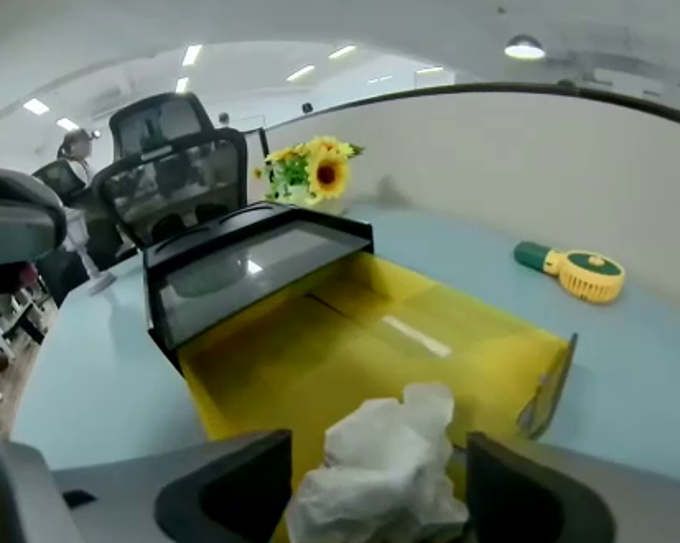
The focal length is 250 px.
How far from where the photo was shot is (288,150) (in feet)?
1.765

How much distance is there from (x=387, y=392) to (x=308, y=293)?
153mm

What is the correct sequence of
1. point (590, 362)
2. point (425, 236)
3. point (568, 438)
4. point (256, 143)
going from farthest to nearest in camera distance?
1. point (256, 143)
2. point (425, 236)
3. point (590, 362)
4. point (568, 438)

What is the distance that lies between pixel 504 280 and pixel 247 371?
0.299 m

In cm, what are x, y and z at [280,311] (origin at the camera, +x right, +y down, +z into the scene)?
(-6.4, 4.2, 26.5)

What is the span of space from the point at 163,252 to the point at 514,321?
0.378 metres

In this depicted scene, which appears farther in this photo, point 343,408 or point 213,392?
point 213,392

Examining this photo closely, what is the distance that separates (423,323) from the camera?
0.707 feet

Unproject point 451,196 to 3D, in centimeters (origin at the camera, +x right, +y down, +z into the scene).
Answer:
(23.1, -16.4, 48.9)

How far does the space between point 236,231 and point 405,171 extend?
1.384 feet

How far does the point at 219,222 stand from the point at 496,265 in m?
0.397

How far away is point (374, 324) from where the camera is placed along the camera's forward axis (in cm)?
22.6

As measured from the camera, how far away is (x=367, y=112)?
1.897 feet

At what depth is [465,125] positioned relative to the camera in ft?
1.329

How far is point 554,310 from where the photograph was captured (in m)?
0.204

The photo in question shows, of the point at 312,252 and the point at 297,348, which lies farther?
the point at 312,252

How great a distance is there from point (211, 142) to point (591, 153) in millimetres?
938

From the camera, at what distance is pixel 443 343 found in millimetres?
192

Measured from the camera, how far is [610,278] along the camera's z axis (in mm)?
178

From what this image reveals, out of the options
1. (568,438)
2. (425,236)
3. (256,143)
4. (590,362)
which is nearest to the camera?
(568,438)

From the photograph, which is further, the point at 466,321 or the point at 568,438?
the point at 466,321

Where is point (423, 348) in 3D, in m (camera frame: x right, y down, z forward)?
(0.070, 0.064, 0.193)

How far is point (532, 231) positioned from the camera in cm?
37.0
